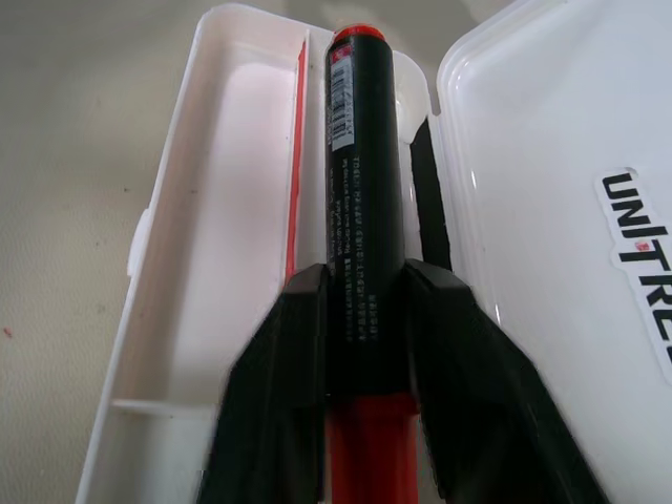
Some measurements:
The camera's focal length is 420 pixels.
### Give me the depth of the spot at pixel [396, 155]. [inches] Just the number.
4.1

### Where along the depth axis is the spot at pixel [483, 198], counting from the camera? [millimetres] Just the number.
152

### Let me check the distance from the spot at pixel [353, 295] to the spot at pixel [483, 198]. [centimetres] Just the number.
8.7

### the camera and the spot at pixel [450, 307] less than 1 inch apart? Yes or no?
no

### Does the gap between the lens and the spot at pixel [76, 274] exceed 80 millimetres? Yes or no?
yes

